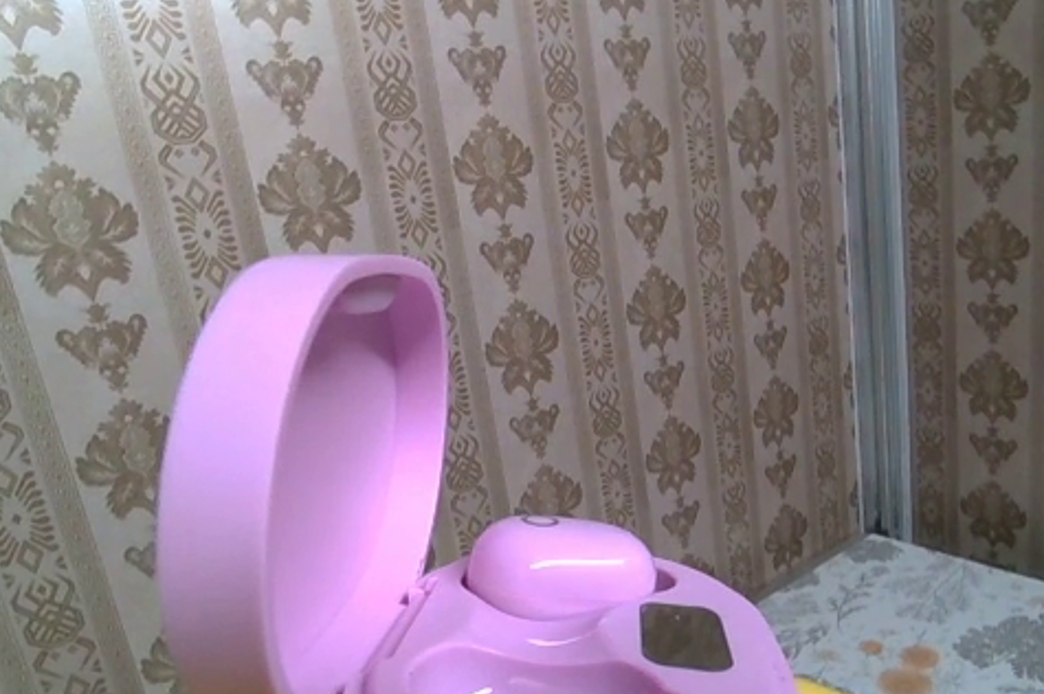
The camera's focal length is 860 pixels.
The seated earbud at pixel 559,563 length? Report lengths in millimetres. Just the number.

20

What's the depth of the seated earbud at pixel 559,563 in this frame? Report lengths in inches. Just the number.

3.6

